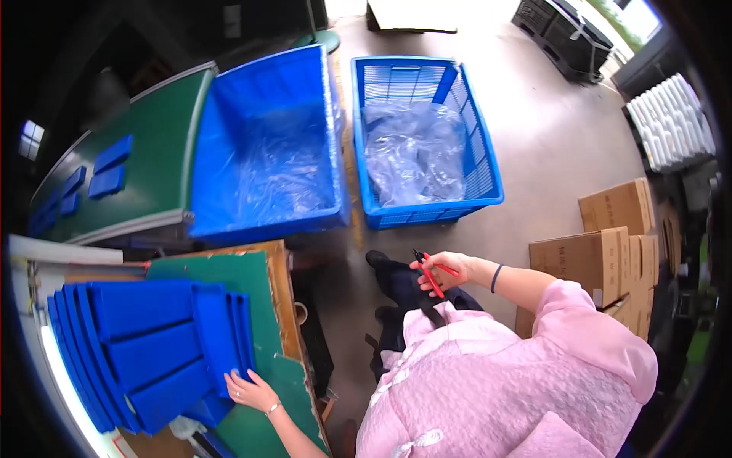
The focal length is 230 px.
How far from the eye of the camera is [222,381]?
1.322 feet

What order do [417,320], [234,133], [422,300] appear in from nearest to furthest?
1. [417,320]
2. [422,300]
3. [234,133]

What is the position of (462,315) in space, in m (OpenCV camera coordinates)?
(0.170, 0.151, 0.384)

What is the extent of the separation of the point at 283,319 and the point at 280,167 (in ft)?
2.353

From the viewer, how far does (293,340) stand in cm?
50.5

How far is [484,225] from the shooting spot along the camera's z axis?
1.270 meters

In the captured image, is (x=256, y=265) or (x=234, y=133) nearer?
(x=256, y=265)

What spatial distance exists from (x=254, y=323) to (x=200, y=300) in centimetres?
15.1

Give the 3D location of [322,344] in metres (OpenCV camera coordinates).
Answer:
(-0.253, 0.608, 1.150)

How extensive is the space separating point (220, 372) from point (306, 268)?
807 millimetres

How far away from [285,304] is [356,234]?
79.4 cm

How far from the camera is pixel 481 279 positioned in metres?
0.412

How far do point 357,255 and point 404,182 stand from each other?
476mm

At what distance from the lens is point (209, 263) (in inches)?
20.26

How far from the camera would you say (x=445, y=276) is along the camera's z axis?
48.4 cm

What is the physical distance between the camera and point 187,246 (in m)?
1.129

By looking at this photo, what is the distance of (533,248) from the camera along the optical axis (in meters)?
1.181

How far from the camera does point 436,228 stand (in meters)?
1.268

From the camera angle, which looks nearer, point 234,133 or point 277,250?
point 277,250

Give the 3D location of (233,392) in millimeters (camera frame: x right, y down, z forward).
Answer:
(-299, 352, 360)

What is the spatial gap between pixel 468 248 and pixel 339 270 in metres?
0.745

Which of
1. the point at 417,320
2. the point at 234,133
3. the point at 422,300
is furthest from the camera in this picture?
the point at 234,133
